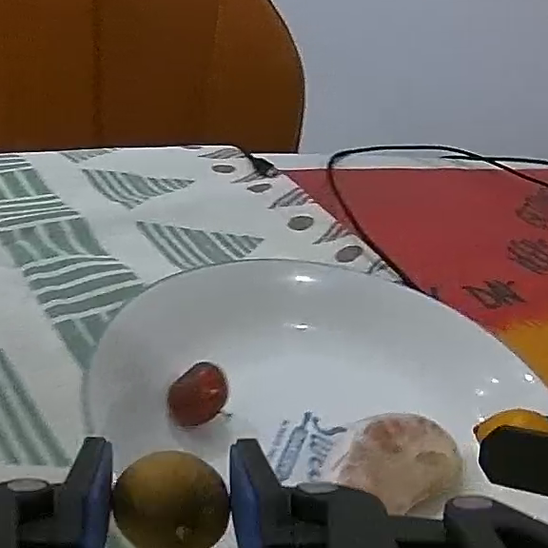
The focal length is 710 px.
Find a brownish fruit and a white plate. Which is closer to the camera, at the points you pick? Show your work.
Brownish fruit: pixel (171, 503), depth ≈ 12.8 cm
White plate: pixel (410, 317), depth ≈ 34.2 cm
Comparison: 12.8 < 34.2
Closer: brownish fruit
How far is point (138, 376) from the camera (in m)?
0.284
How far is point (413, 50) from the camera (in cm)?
103.7
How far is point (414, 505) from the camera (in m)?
0.260
